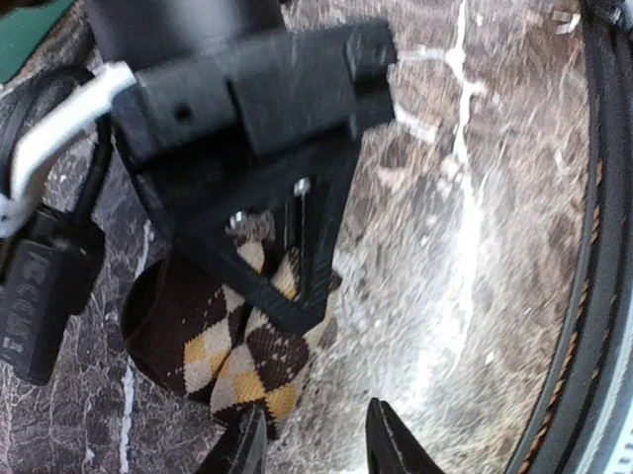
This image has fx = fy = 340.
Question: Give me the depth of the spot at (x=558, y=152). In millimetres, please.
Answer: 174

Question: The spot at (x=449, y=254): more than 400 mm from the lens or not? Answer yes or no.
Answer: No

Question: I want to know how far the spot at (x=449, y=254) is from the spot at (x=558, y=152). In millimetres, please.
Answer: 111

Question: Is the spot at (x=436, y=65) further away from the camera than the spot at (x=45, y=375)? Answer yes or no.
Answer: Yes

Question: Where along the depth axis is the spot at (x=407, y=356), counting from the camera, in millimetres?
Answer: 153

